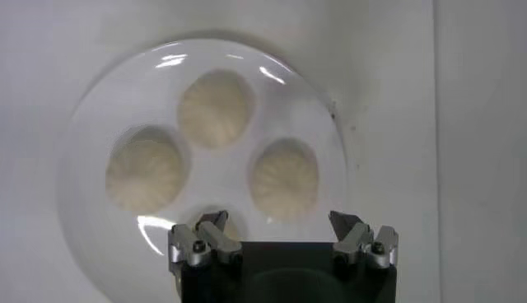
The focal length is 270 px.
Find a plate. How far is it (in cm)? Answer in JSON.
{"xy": [116, 239], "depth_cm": 29.8}
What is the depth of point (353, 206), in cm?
33.9
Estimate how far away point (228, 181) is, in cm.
31.6
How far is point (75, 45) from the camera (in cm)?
29.4
